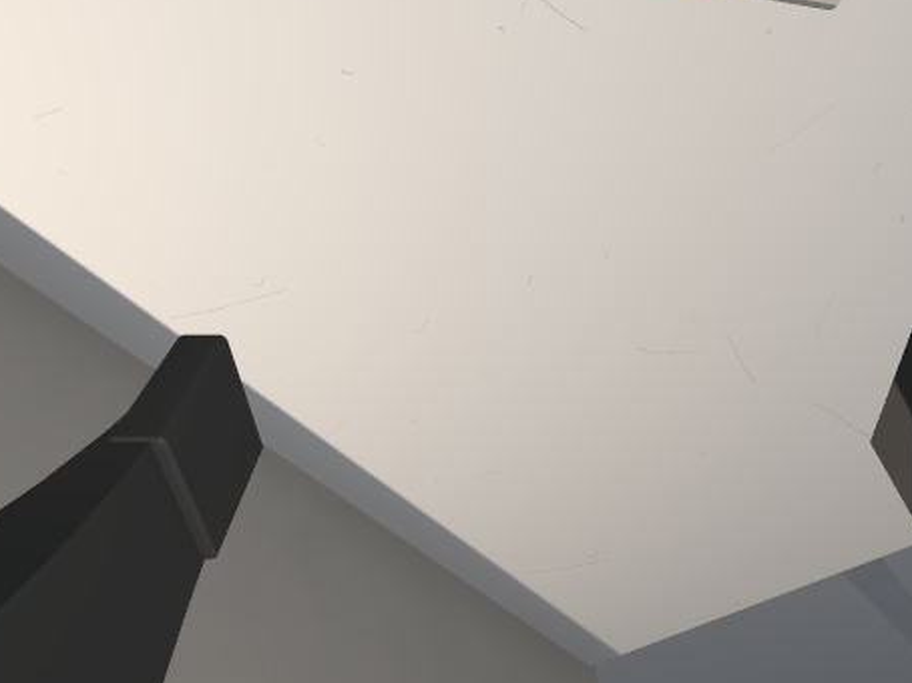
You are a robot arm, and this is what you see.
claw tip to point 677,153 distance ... 32.4 cm
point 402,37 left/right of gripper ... left
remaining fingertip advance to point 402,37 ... 29.7 cm
